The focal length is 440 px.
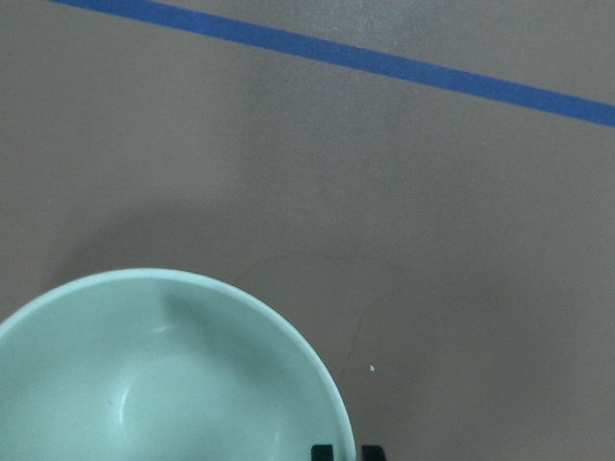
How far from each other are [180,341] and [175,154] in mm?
84

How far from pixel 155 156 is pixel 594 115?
0.206m

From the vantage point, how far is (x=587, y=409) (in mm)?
206

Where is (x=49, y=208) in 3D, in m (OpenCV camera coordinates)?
(-0.117, -0.009, 0.200)

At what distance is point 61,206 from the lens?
0.200 meters

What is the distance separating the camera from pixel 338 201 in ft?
0.671

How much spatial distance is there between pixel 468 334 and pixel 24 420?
0.613 feet

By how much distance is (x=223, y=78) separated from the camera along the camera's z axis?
204mm

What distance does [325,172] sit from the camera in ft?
0.671

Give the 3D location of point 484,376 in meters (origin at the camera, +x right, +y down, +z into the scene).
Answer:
(0.082, 0.068, 0.205)

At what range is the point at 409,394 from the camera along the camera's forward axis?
0.203m

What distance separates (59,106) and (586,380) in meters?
0.275

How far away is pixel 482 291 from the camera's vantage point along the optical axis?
0.206 metres

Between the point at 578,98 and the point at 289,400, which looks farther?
the point at 578,98

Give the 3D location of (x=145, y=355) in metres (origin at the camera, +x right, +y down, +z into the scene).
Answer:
(-0.069, 0.054, 0.189)

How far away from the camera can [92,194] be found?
20.1 cm

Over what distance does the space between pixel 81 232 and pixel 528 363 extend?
21.3 cm

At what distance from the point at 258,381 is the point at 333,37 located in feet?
0.522

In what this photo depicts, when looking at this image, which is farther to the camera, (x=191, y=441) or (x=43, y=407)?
(x=191, y=441)

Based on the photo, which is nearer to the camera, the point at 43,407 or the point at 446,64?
the point at 43,407

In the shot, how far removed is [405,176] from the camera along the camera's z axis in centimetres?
20.6
